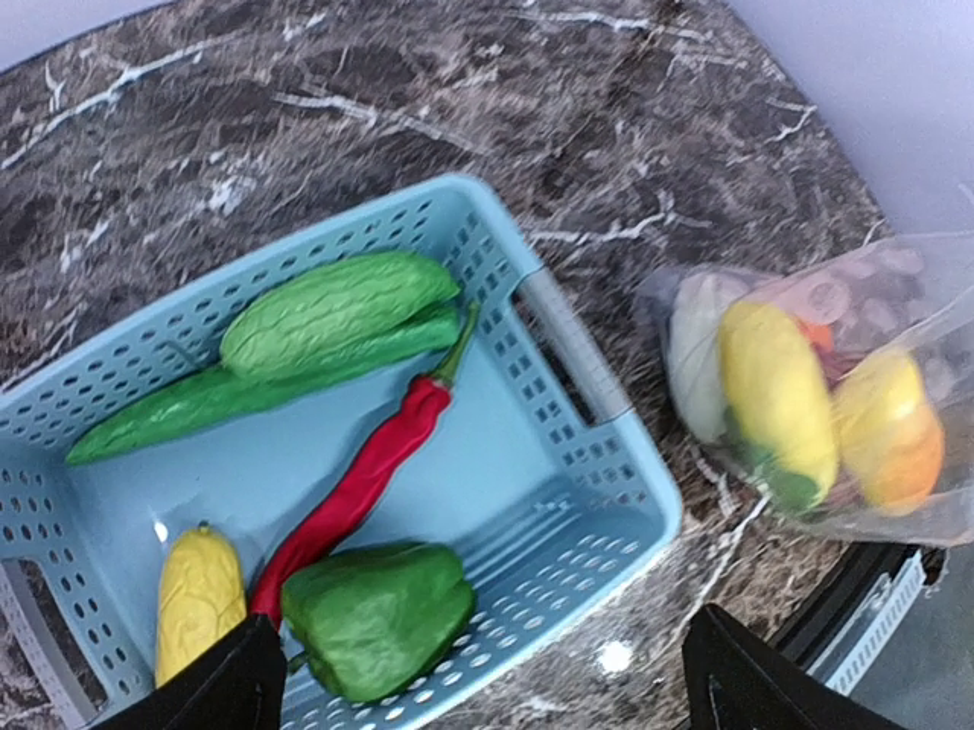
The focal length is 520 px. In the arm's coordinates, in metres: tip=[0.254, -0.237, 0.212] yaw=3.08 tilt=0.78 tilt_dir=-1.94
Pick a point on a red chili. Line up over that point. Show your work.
Red chili: at (397, 440)
Where the gripper would land: (399, 582)
Gap right in the picture ≈ 0.005 m
Gap up in the picture ≈ 0.070 m
Picture right, in the arm's axes = (cos(yaw), sin(yaw)) = (cos(3.08), sin(3.08)) = (-0.998, 0.062)
Picture up, in the arm's axes = (-sin(yaw), cos(yaw)) = (-0.062, -0.998)
Move = gap right · picture right + gap up · picture up = 0.005 · (-0.998, 0.062) + 0.070 · (-0.062, -0.998) = (-0.009, -0.070) m
New position = tip + move = (0.254, -0.237) + (-0.009, -0.070) = (0.245, -0.307) m
Length of the move = √((-0.009)² + (-0.070)²) = 0.071 m
Lined up before moving (within 0.02 m)? 0.071 ≥ 0.02, so no
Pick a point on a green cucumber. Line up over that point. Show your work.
Green cucumber: at (210, 396)
Where the gripper would land: (399, 582)
Gap right in the picture ≈ -0.095 m
Gap up in the picture ≈ 0.086 m
Picture right, in the arm's axes = (cos(yaw), sin(yaw)) = (cos(3.08), sin(3.08)) = (-0.998, 0.062)
Picture up, in the arm's axes = (-sin(yaw), cos(yaw)) = (-0.062, -0.998)
Move = gap right · picture right + gap up · picture up = -0.095 · (-0.998, 0.062) + 0.086 · (-0.062, -0.998) = (0.089, -0.092) m
New position = tip + move = (0.254, -0.237) + (0.089, -0.092) = (0.343, -0.329) m
Length of the move = √(0.089² + (-0.092)²) = 0.128 m
Lined up before moving (within 0.02 m)? 0.128 ≥ 0.02, so no
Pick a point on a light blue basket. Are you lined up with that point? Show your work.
Light blue basket: at (556, 505)
Where the gripper would land: (399, 582)
Gap right in the picture ≈ 0.101 m
Gap up in the picture ≈ 0.036 m
Picture right, in the arm's axes = (cos(yaw), sin(yaw)) = (cos(3.08), sin(3.08)) = (-0.998, 0.062)
Picture up, in the arm's axes = (-sin(yaw), cos(yaw)) = (-0.062, -0.998)
Move = gap right · picture right + gap up · picture up = 0.101 · (-0.998, 0.062) + 0.036 · (-0.062, -0.998) = (-0.103, -0.030) m
New position = tip + move = (0.254, -0.237) + (-0.103, -0.030) = (0.151, -0.267) m
Length of the move = √((-0.103)² + (-0.030)²) = 0.107 m
Lined up (within 0.02 m)? 0.107 ≥ 0.02, so no
